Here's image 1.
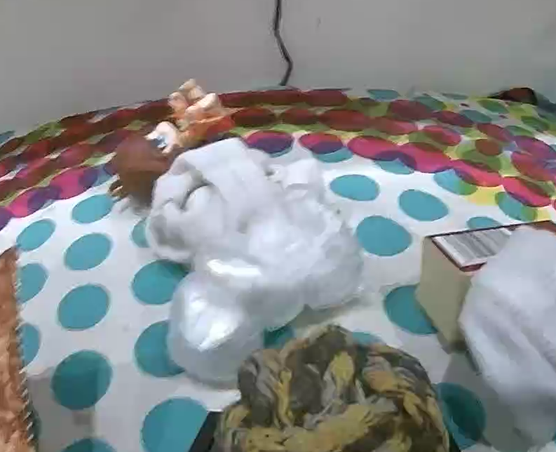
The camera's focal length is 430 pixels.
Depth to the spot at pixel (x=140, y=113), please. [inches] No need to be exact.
12 in
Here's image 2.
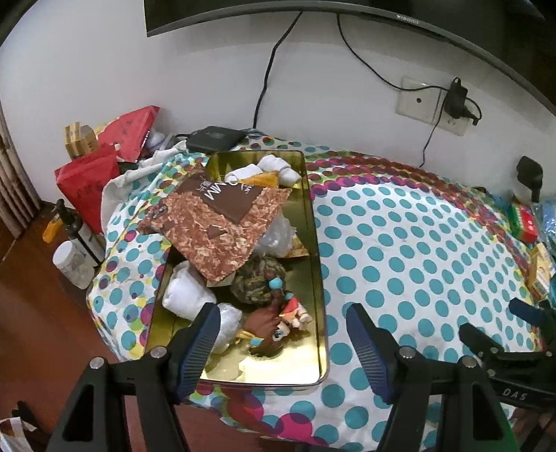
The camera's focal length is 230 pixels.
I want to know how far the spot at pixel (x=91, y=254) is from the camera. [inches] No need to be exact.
16 in
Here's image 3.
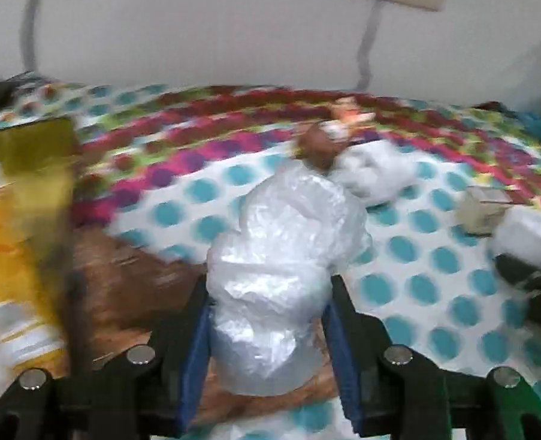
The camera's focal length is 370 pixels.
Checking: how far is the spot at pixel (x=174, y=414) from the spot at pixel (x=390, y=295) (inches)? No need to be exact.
7 in
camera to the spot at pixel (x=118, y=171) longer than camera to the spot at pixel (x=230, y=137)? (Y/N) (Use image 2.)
N
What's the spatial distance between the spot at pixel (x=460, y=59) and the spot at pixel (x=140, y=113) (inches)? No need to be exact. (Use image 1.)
10 in
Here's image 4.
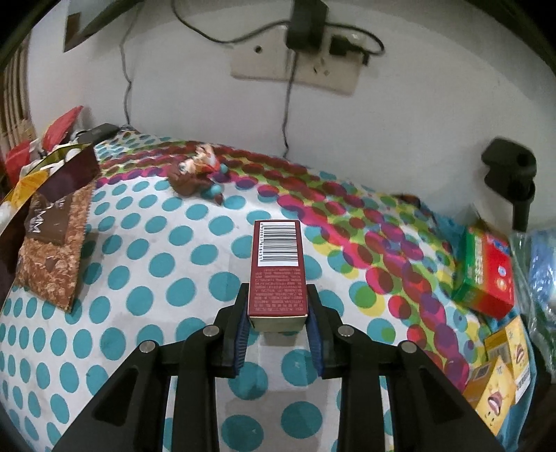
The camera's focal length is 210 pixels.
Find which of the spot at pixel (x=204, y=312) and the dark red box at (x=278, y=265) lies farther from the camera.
the spot at pixel (x=204, y=312)
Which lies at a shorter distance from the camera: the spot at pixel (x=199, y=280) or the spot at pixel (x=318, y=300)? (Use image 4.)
the spot at pixel (x=318, y=300)
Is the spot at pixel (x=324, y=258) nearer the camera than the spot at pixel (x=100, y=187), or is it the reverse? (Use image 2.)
the spot at pixel (x=324, y=258)
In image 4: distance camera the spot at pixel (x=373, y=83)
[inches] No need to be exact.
7 in
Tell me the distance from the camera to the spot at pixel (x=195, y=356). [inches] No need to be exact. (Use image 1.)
5 in
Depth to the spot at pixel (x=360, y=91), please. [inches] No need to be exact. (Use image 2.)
15 in
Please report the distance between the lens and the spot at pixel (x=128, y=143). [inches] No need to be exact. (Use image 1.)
8 in
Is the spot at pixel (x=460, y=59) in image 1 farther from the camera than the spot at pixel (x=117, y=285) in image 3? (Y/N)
Y
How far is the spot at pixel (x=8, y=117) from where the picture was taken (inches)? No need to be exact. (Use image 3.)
13 in
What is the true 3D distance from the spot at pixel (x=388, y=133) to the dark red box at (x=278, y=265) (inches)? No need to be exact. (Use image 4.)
9 in
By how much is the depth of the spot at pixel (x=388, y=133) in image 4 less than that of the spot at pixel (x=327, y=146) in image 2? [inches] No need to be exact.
11 in
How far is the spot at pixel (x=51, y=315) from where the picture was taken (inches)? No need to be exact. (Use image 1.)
6 in
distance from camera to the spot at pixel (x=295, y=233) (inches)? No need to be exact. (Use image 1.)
6 in
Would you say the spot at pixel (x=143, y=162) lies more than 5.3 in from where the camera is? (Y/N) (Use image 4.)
Y
